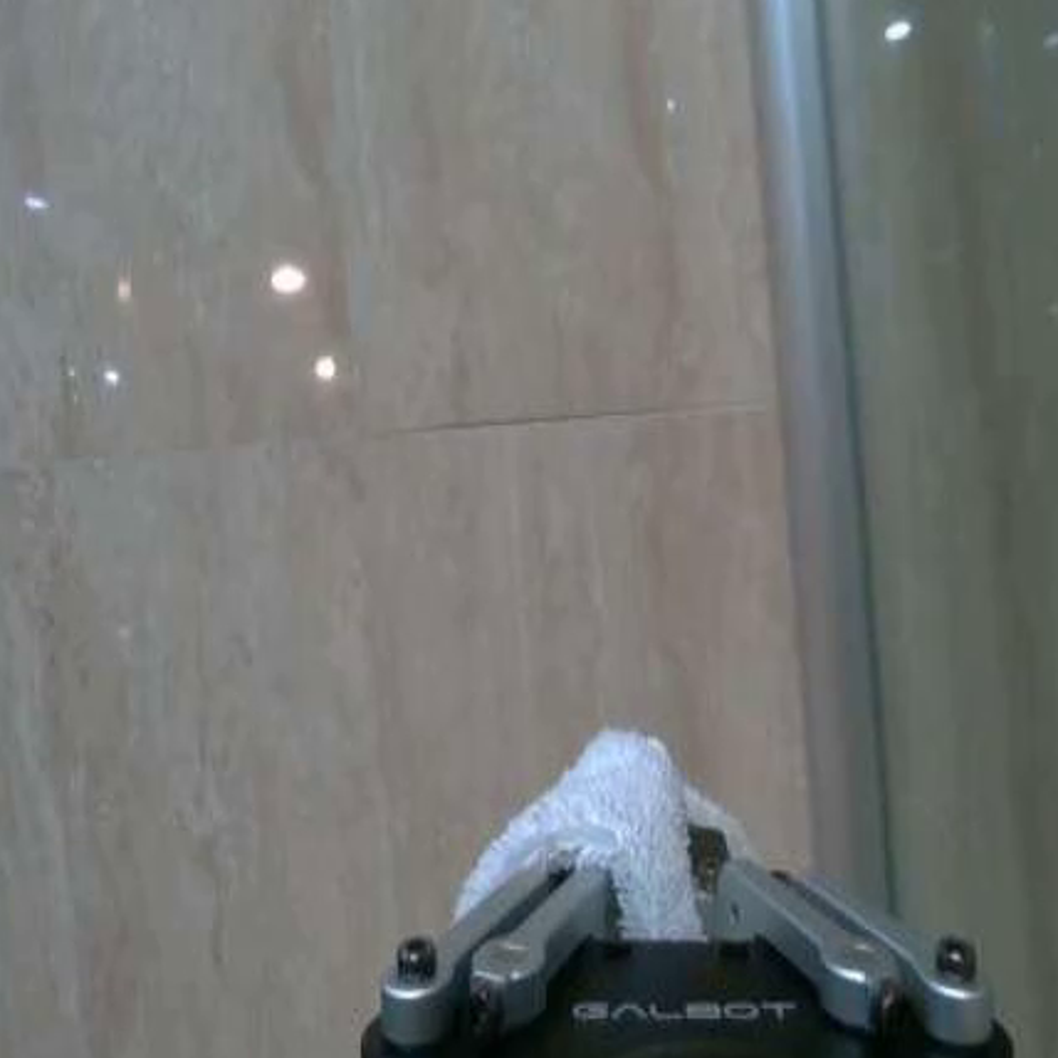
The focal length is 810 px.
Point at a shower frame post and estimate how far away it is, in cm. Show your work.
Location: (807, 426)
Endpoints: (783, 448), (857, 442)
Apparent span = √((857 - 783)² + (448 - 442)²) = 74 px
Real span ≈ 4.6 cm
Distance from the camera = focal length × real span / apparent span = 810 × 4.6 / 74 = 50.4 cm
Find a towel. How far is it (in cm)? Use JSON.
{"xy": [604, 824], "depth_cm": 17.3}
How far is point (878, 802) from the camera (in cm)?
48.2
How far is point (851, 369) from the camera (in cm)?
48.7
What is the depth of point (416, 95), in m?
0.467
